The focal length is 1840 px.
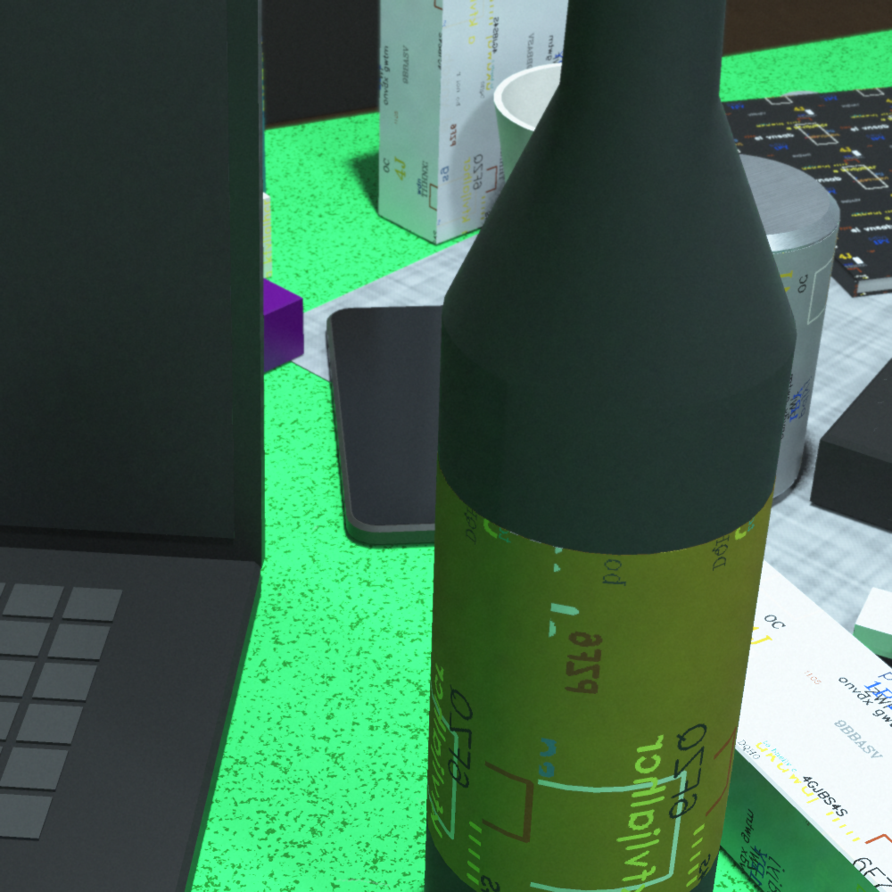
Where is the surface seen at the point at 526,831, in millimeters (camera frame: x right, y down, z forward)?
(19, 90, 431)

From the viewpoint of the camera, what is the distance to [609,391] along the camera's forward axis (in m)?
0.36

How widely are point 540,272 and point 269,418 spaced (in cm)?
35.2

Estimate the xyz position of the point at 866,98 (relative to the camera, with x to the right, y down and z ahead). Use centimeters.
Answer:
(22.1, -18.3, 96.9)

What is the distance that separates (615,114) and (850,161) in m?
0.57

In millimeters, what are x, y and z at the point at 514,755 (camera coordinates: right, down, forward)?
(16, 71, 420)

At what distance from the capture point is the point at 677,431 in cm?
36.8

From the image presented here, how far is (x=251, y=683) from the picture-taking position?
57.5cm

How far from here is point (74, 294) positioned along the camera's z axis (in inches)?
22.50

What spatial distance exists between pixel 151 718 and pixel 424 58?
359mm

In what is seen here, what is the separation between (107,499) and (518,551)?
246mm

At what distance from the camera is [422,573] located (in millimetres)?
626

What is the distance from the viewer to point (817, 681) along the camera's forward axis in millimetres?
525

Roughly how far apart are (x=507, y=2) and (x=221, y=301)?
0.29 meters

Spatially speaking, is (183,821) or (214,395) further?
(214,395)

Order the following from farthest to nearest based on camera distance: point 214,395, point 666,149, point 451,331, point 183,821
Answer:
point 214,395 → point 183,821 → point 451,331 → point 666,149

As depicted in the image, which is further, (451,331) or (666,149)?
(451,331)

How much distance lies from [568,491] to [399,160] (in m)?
0.47

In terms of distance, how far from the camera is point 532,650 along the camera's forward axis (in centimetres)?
40.2

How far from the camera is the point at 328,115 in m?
2.49

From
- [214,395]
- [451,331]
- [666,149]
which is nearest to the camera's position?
[666,149]

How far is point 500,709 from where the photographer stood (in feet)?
1.36

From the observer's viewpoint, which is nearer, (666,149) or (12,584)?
(666,149)
